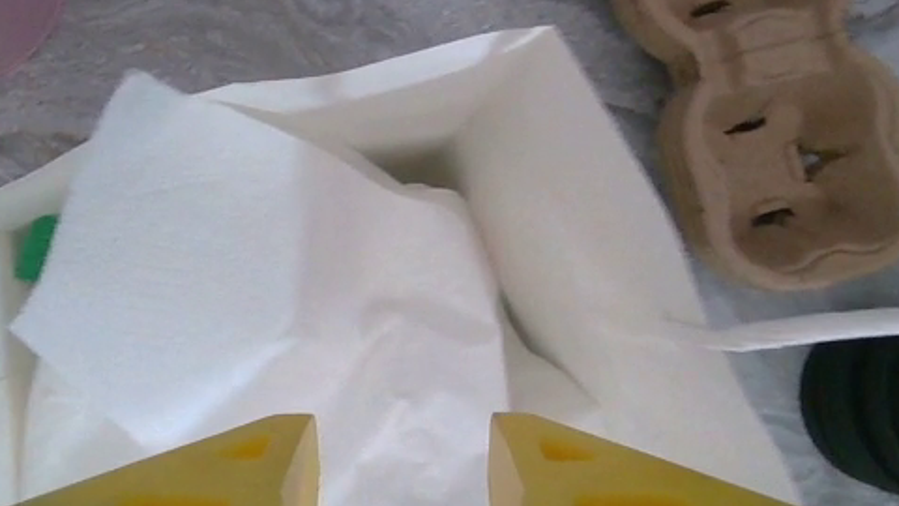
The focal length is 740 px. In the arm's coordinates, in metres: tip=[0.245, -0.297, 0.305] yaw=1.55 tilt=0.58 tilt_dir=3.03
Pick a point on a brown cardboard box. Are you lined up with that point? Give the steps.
Brown cardboard box: pixel (789, 133)
Where the gripper would land: (385, 378)
Error right in the image ≈ 0.207 m
Error up in the image ≈ 0.092 m
Image right, in the arm's axes = (cos(yaw), sin(yaw)) = (cos(1.55), sin(1.55)) = (0.021, 1.000)
Image up, in the arm's axes = (-sin(yaw), cos(yaw)) = (-1.000, 0.021)
Move = error right * image right + error up * image up = 0.207 * (0.021, 1.000) + 0.092 * (-1.000, 0.021) = (-0.088, 0.209) m
Target = tip + move = (0.245, -0.297) + (-0.088, 0.209) = (0.157, -0.088) m
Length of the move = sqrt((-0.088)^2 + 0.209^2) = 0.227 m
Lined up (within 0.02 m)? 0.227 >= 0.02, so no
